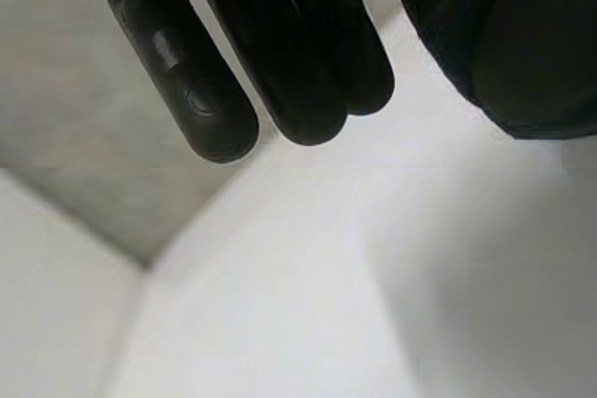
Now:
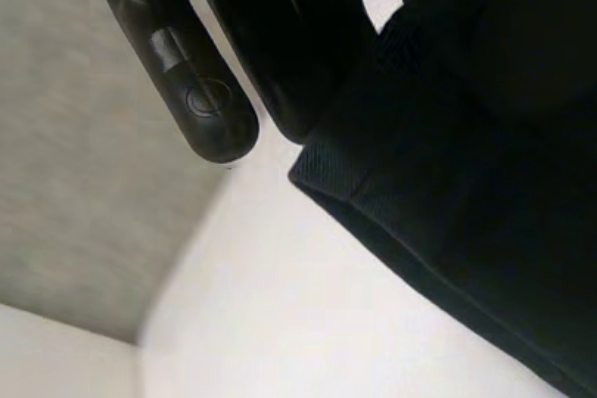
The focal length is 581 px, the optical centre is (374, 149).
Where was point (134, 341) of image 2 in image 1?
[147, 265]
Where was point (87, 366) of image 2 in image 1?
[75, 277]
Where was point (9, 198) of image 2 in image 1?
[43, 46]
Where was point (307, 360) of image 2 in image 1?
[347, 368]
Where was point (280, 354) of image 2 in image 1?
[307, 342]
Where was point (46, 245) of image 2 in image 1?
[73, 117]
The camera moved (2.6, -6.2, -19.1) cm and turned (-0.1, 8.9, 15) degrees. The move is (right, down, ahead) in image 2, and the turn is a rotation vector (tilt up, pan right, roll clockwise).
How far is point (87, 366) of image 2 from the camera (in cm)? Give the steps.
Same point in image 1: (75, 277)
Lens distortion: small
Without the rotation = (75, 277) rotated by (0.1, -8.9, -15) degrees = (1, 380)
Parallax in x = 1 - 87 = -86 px
Pixels from centre = 1 - 374 = -373 px
Depth = (focal length * move right - pixels from centre * move ahead) / parallax = (581 * 2.6 - (-373) * (-19.1)) / (-86) = (1510.6 - 7124.3) / (-86) = -5613.7 / (-86) = 65.3 cm
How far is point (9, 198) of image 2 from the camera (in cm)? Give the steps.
Same point in image 1: (43, 46)
Lens distortion: small
Without the rotation = (43, 46) rotated by (0.1, -8.9, -15) degrees = (-107, 145)
Parallax in x = -107 - 9 = -116 px
Pixels from centre = -107 - 374 = -481 px
Depth = (focal length * move right - pixels from centre * move ahead) / parallax = (581 * 2.6 - (-481) * (-19.1)) / (-116) = (1510.6 - 9187.1) / (-116) = -7676.5 / (-116) = 66.2 cm
